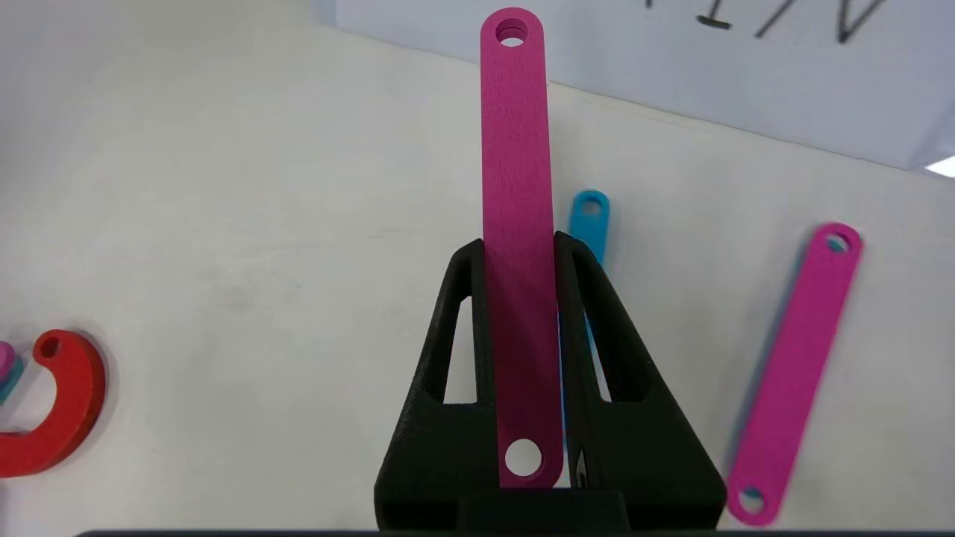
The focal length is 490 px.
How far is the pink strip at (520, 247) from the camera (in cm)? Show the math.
True size ≈ 1.8 cm
Edge pixels: (484, 249), (554, 246)
Size in pixels = √((554 − 484)² + (249 − 246)²) = 70 px
Distance from the camera = focal length × true size / size in pixels = 490 × 1.8 / 70 = 12.6 cm
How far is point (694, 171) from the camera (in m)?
0.234
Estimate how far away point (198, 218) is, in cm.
25.3
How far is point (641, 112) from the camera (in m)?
0.245
